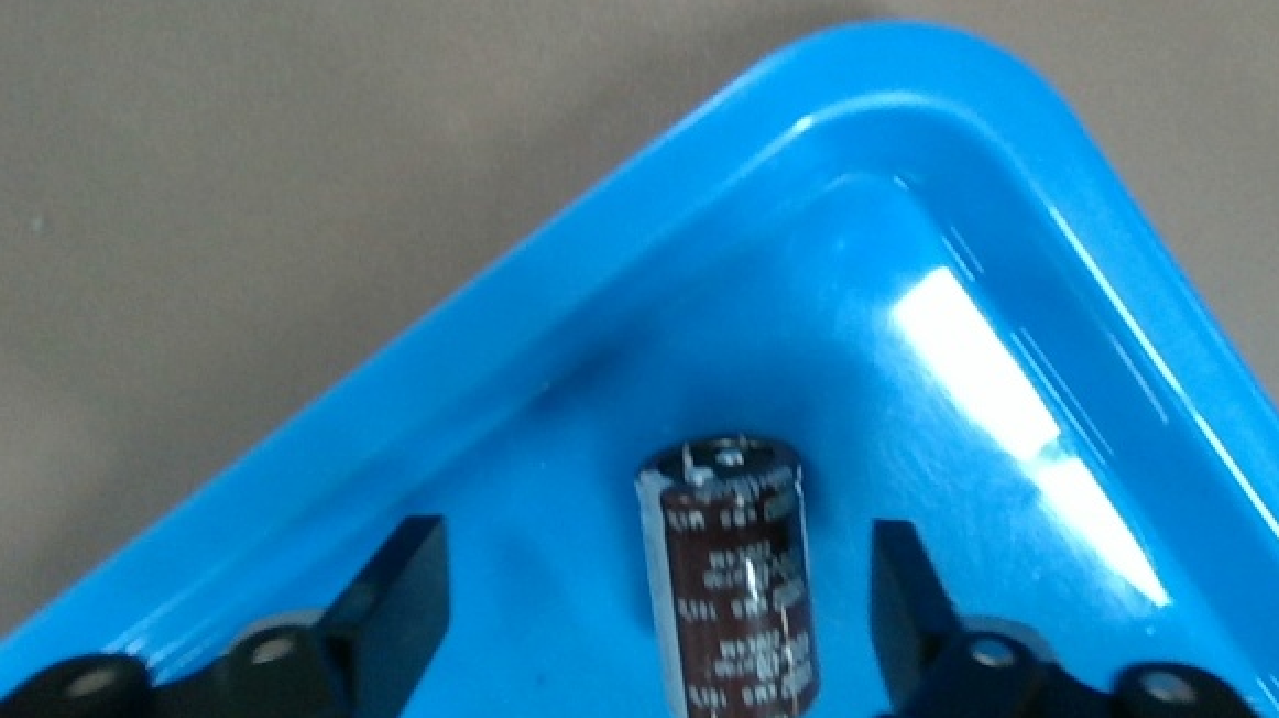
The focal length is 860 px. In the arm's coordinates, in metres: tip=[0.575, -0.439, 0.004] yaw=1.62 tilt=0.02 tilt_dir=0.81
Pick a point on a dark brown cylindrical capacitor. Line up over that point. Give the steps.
Dark brown cylindrical capacitor: at (720, 498)
Spot straight below the gripper: (657, 576)
Gap right in the image: about 0.012 m
Gap up in the image: about 0.022 m
Image right, in the arm's axes = (cos(yaw), sin(yaw)) = (cos(1.62), sin(1.62)) = (-0.049, 0.999)
Image up, in the arm's axes = (-sin(yaw), cos(yaw)) = (-0.999, -0.049)
Move = gap right * image right + gap up * image up = 0.012 * (-0.049, 0.999) + 0.022 * (-0.999, -0.049) = (-0.023, 0.011) m
New position = tip + move = (0.575, -0.439) + (-0.023, 0.011) = (0.552, -0.428) m
Distance to move = sqrt((-0.023)^2 + 0.011^2) = 0.025 m
Already lined up (within 0.02 m)? 0.025 >= 0.02, so no
